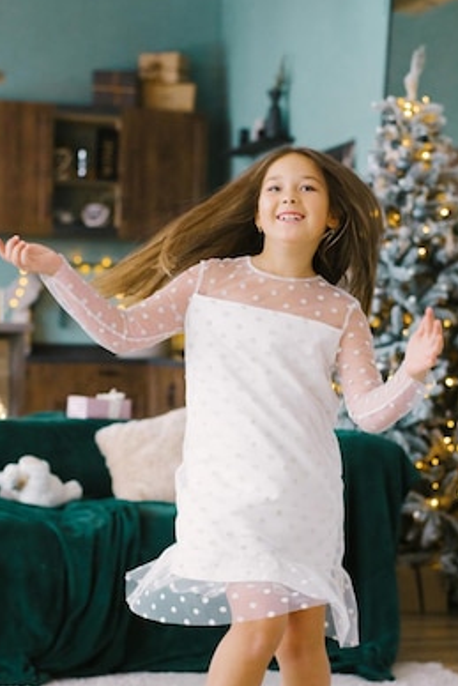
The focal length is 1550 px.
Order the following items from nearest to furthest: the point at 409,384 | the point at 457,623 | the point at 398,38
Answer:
1. the point at 409,384
2. the point at 457,623
3. the point at 398,38

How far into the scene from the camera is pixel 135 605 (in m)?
2.66

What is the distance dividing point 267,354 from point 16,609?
5.56 ft

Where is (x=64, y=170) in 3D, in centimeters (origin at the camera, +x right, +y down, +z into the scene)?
(-97, -101, 916)

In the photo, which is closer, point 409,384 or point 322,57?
point 409,384

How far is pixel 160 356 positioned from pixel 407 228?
152 inches

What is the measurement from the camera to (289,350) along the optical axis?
261 cm

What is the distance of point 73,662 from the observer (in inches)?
159

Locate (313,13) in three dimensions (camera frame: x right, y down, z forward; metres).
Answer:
(0.44, -1.71, 8.09)

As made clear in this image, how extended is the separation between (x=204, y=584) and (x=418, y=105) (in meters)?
3.31

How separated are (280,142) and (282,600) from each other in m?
6.16

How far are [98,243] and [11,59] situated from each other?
46.9 inches

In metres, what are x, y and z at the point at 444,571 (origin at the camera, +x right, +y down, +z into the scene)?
(0.75, 0.80, 5.40)

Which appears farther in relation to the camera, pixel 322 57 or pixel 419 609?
pixel 322 57

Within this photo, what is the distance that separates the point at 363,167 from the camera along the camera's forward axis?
7305mm

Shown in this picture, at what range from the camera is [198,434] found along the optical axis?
2624 mm

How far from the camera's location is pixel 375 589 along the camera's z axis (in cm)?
428

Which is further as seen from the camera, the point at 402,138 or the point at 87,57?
the point at 87,57

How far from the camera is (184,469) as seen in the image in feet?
8.71

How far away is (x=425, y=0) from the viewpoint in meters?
6.65

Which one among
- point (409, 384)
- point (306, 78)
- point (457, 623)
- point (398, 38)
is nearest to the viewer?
point (409, 384)

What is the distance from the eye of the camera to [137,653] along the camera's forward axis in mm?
4149

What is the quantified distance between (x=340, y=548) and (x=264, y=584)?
20 cm
